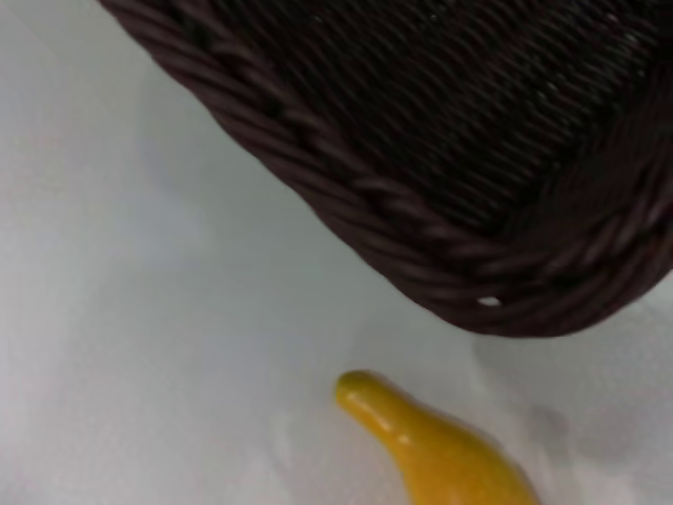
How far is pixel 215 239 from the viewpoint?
0.857ft

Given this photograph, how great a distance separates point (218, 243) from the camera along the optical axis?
0.856 feet
